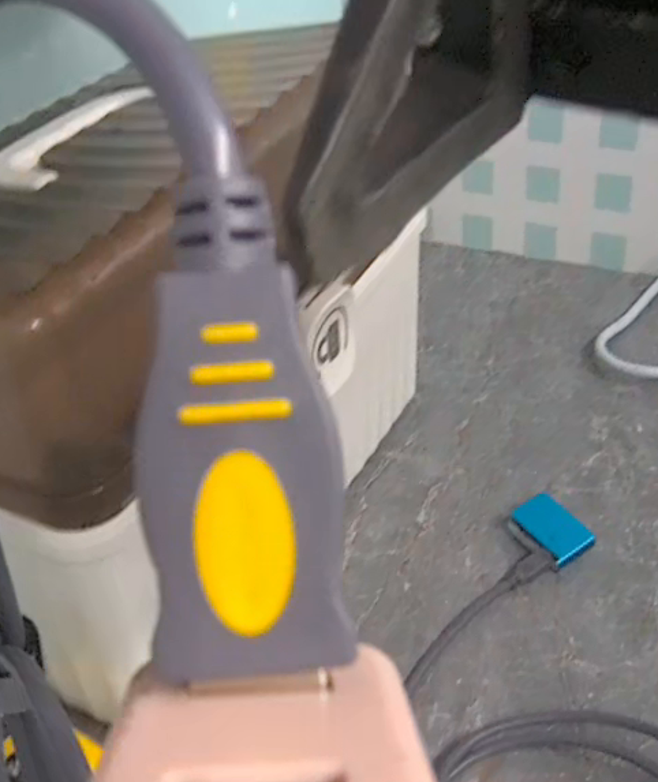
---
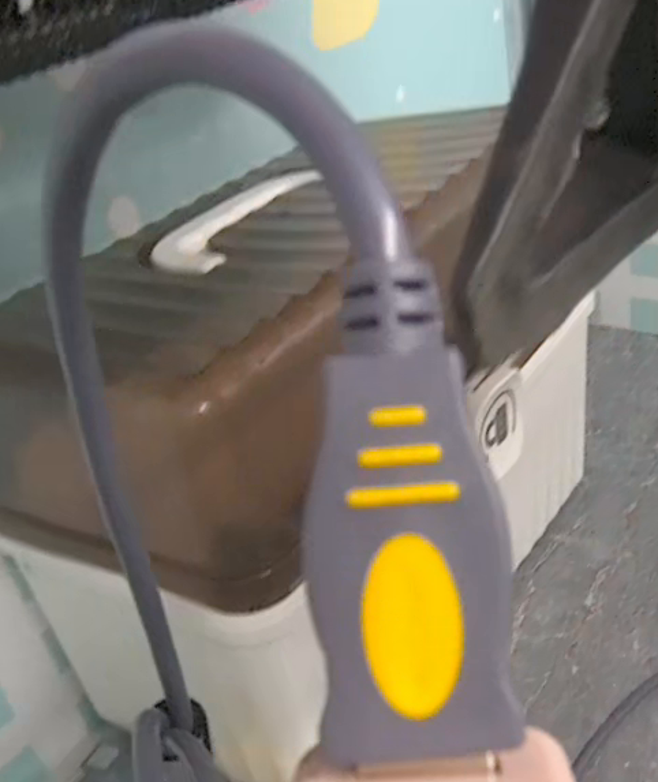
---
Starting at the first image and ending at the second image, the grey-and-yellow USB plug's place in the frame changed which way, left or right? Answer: right
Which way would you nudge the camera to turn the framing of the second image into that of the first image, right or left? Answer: right
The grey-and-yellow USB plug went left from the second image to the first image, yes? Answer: yes
